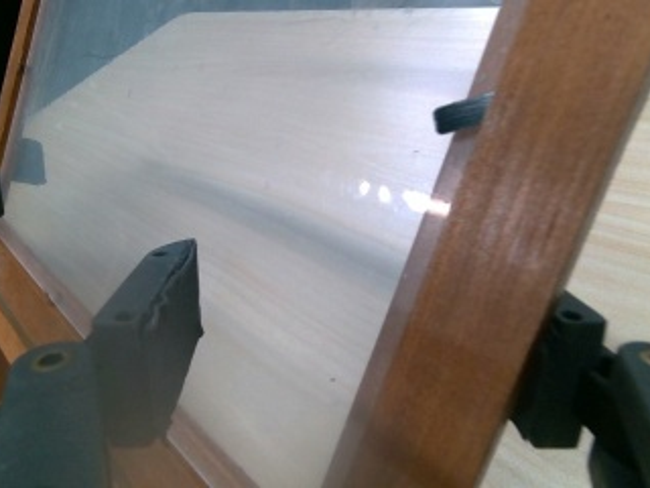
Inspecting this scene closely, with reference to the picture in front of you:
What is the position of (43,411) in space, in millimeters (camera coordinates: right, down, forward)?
(-33, 20, 49)

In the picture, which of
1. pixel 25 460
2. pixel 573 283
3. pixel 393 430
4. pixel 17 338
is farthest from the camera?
pixel 573 283

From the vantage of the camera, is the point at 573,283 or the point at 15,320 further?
the point at 573,283

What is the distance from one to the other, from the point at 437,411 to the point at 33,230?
19.4cm

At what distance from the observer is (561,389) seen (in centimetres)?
7.0

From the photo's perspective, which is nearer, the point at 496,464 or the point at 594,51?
the point at 594,51

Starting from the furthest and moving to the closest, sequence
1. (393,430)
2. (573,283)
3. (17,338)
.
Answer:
(573,283) > (17,338) > (393,430)

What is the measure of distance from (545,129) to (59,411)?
0.069m

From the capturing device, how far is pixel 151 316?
69 mm

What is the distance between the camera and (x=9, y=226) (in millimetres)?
194

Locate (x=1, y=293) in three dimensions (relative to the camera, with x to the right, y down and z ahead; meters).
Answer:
(-0.130, 0.020, 0.165)

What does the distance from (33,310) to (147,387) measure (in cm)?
11.8

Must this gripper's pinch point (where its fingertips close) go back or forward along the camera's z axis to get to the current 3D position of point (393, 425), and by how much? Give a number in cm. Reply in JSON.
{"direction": "back", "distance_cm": 4.3}

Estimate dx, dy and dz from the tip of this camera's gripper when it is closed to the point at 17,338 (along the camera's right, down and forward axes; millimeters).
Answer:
(-98, 24, 21)

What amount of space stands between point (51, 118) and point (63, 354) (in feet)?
0.598

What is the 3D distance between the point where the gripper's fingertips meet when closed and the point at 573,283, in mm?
114

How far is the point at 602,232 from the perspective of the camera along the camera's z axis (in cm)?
18.7

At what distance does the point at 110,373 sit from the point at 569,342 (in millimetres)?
69

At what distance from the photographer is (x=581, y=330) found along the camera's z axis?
2.71 inches

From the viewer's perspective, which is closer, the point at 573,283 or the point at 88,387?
the point at 88,387

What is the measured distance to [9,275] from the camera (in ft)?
0.568

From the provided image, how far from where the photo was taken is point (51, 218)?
188 millimetres

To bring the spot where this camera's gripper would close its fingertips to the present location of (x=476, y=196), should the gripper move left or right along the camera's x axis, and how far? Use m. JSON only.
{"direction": "right", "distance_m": 0.022}

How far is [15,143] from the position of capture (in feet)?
0.667

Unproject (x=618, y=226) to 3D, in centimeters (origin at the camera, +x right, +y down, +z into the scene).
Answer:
(11.7, -0.7, 18.7)

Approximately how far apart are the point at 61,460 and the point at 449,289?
5.1 cm

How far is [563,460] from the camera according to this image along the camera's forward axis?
0.452ft
